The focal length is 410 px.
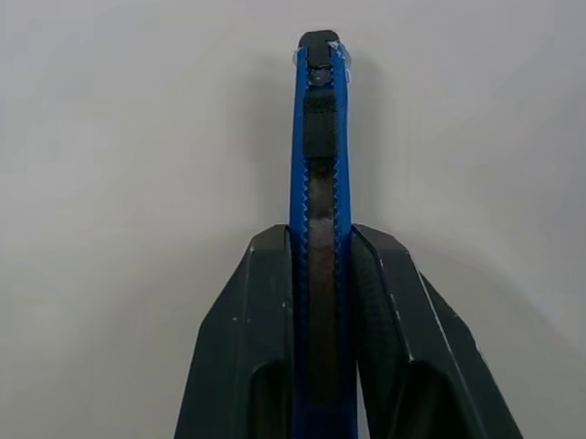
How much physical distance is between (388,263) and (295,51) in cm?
7.0

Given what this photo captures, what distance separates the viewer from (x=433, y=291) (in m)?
0.07

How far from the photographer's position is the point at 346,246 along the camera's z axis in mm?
86

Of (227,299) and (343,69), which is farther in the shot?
(343,69)

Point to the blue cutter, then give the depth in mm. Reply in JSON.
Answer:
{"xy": [318, 204], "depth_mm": 93}

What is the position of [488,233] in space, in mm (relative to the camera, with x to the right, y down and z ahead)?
(50, 4, 105)

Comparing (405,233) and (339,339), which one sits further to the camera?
(405,233)

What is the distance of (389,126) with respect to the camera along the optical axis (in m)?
0.11

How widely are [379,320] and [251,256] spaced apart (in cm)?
2.7

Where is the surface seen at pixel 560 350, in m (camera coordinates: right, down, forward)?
(0.062, 0.030, 0.093)

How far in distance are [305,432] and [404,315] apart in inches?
1.22

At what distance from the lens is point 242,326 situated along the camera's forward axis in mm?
61

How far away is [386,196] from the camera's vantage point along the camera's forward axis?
0.11 meters

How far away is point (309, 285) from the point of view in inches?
3.31

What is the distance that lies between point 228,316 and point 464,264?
0.07 meters

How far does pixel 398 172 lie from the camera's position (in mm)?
112

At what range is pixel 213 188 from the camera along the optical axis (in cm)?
11.4
